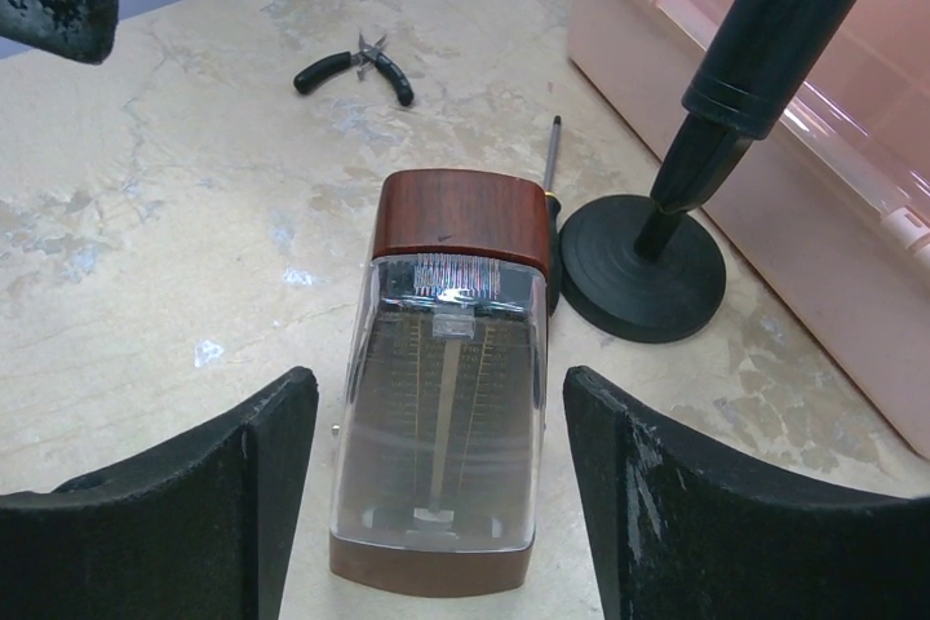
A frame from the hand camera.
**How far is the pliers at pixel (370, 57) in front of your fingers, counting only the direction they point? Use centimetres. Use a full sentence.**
Ignoring sideways offset, the pliers at pixel (370, 57) is ahead of the fingertips along the approach axis by 37.0 centimetres.

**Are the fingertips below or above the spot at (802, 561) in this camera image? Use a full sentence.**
In the camera image, the fingertips are above the spot at (802, 561).

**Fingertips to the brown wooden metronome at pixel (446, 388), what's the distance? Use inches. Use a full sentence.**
Measured from the fingertips, the brown wooden metronome at pixel (446, 388) is 0.9 inches away.

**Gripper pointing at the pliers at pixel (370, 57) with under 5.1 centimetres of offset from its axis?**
No.

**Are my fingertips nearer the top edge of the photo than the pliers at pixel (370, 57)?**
No.

